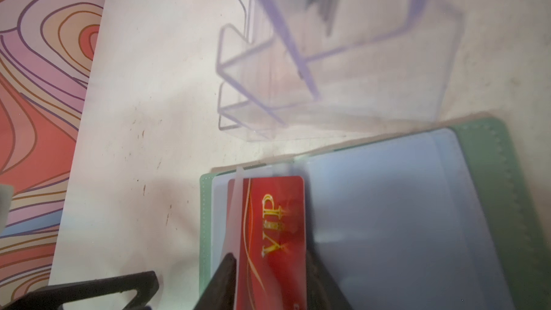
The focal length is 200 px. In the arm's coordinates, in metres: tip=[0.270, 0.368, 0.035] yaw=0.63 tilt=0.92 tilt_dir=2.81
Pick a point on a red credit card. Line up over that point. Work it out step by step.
Red credit card: at (270, 304)
Spot straight below the gripper: (265, 264)
Offset right in the image ≈ 0.002 m
Offset up in the image ≈ -0.015 m
Image right, in the arm's axes = (cos(yaw), sin(yaw)) = (cos(0.63), sin(0.63)) = (0.808, 0.589)
Image up, in the arm's axes = (-sin(yaw), cos(yaw)) = (-0.589, 0.808)
Move = offset right × image right + offset up × image up = 0.002 × (0.808, 0.589) + (-0.015) × (-0.589, 0.808) = (0.010, -0.011) m
Goal = tip + move = (0.270, 0.368) + (0.010, -0.011) = (0.280, 0.357) m
Length of the move = √(0.010² + (-0.011)²) = 0.015 m
Lined up already (within 0.02 m)? 0.015 < 0.02, so yes
